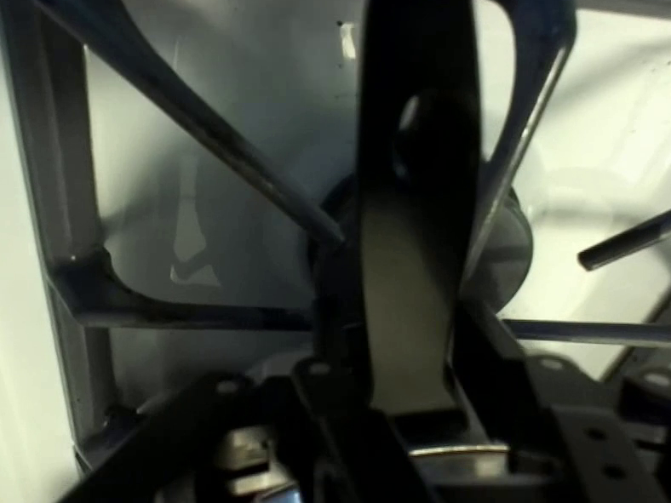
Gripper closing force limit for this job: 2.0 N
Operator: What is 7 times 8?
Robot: 56
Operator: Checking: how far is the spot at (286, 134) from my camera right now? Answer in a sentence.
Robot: Relative to the camera, the spot at (286, 134) sits at a depth of 207 millimeters.
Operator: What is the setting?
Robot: It looks like a white stovetop with dark grate bars over a burner.
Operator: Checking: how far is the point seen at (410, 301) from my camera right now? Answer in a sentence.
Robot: The point seen at (410, 301) lies at roughly 126 millimeters from the camera.
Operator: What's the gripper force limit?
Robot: 2.0 N
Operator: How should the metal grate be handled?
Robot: Grip it firmly by a bar and lift it straight up so it doesn't scrape the surface below.
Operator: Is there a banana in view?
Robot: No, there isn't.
